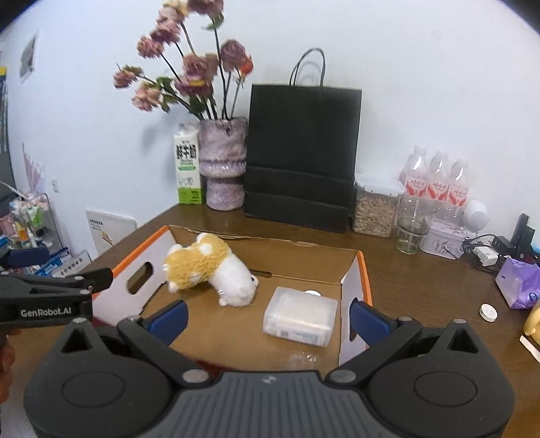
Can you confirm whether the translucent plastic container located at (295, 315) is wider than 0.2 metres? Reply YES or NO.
NO.
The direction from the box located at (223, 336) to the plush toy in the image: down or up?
up
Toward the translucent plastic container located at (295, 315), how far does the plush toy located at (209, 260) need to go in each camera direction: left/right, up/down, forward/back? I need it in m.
right by 0.116, then down by 0.063, then back by 0.049
